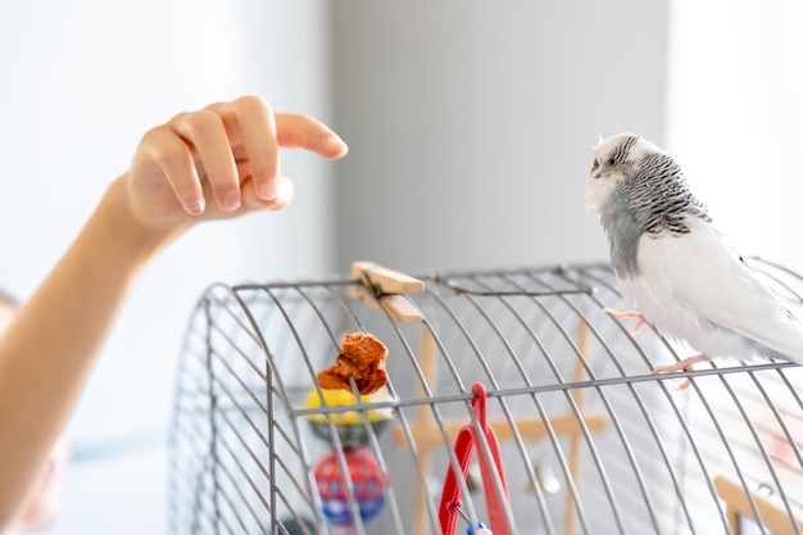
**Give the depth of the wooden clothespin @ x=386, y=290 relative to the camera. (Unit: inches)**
32.6 in

